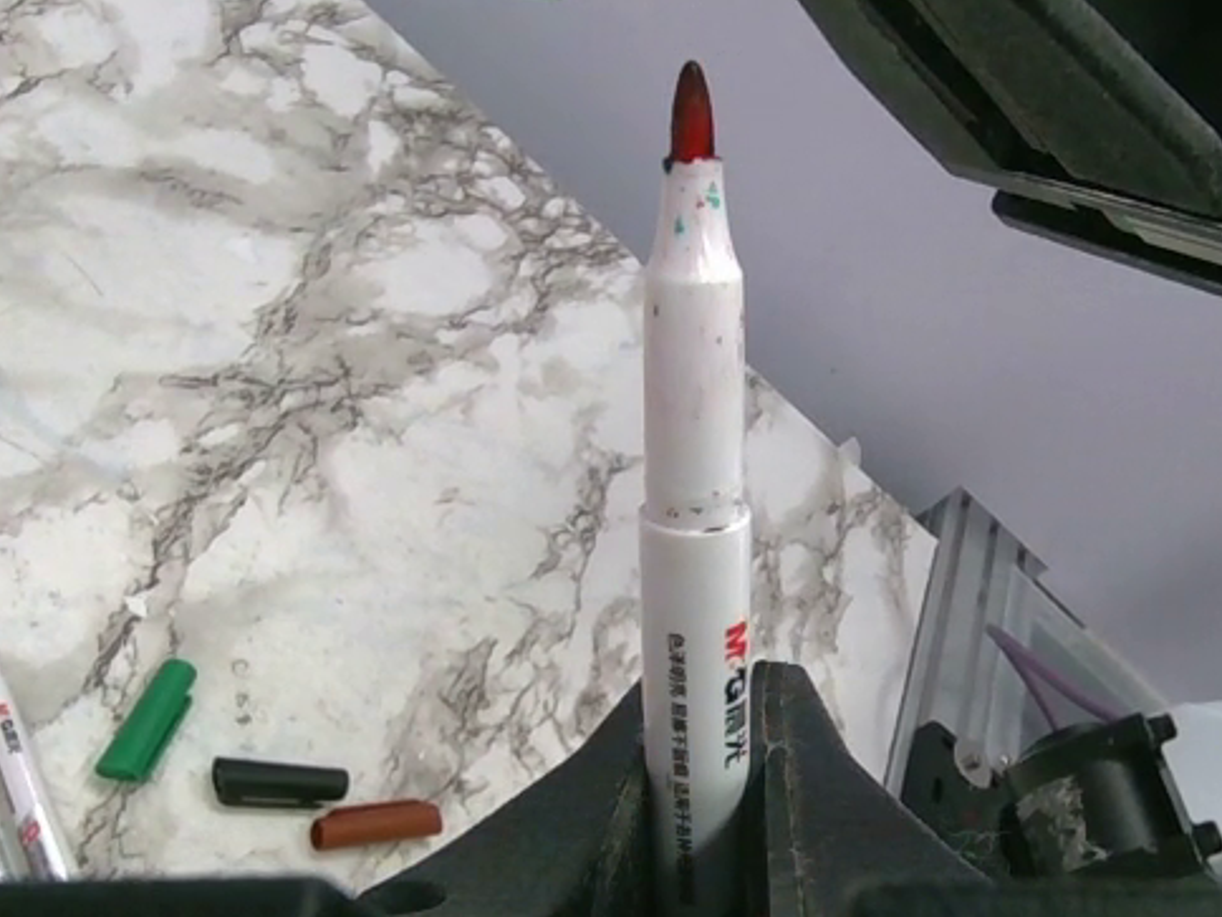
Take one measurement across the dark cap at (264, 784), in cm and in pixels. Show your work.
Actual size: about 4.2 cm
Endpoints: (209, 780), (348, 792)
Apparent size = sqrt((348 - 209)^2 + (792 - 780)^2) = 140 px
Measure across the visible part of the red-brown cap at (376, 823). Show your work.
Actual size: about 4.3 cm
Endpoints: (311, 832), (441, 815)
Apparent size = sqrt((441 - 311)^2 + (832 - 815)^2) = 131 px
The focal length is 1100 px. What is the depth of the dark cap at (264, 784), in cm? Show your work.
Distance from the camera = focal length * actual size / apparent size = 1100 * 4.2 / 140 = 33.0 cm
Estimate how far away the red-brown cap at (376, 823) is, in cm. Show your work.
Distance from the camera = focal length * actual size / apparent size = 1100 * 4.3 / 131 = 36.1 cm
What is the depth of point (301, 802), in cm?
35.3
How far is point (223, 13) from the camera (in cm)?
52.0
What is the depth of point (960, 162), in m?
0.132
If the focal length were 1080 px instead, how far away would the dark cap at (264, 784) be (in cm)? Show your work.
Distance from the camera = focal length * actual size / apparent size = 1080 * 4.2 / 140 = 32.4 cm
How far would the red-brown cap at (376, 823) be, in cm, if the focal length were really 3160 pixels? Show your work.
Distance from the camera = focal length * actual size / apparent size = 3160 * 4.3 / 131 = 103.7 cm
